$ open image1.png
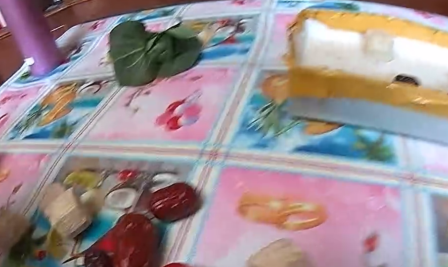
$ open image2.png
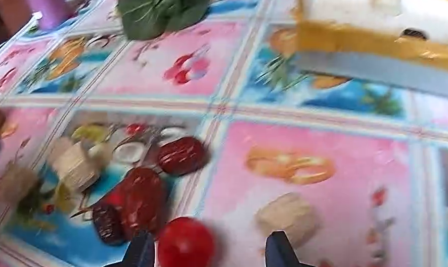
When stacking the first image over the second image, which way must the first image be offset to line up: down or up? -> up
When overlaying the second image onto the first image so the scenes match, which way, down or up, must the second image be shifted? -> down
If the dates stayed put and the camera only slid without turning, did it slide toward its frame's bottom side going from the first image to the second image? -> yes
